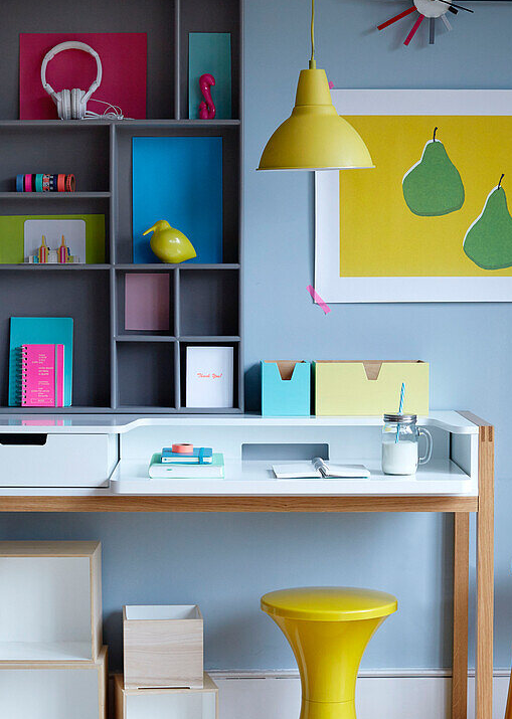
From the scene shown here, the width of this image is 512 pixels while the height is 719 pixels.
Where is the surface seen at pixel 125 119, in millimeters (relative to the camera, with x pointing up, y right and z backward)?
(688, -374, -2968)

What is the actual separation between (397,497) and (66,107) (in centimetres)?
144

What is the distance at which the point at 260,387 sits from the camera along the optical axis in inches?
121

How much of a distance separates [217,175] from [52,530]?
1.16 metres

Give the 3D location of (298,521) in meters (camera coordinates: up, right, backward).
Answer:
(-0.48, 0.13, -3.08)

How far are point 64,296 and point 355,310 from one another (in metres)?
0.87

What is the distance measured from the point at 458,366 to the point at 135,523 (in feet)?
3.51

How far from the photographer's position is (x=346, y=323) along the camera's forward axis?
3.07 m

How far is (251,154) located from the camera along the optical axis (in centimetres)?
306

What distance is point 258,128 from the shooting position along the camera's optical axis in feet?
9.98

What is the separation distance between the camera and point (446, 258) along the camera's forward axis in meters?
3.06

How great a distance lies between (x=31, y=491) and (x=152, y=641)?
21.6 inches

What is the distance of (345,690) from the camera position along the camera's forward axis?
2713mm

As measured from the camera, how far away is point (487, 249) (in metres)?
3.06

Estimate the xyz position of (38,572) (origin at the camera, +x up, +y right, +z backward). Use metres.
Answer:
(-0.61, -0.62, -2.95)

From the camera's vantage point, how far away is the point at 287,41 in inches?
119

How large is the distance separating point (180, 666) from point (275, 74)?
1709 mm

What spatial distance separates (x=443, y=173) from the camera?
120 inches
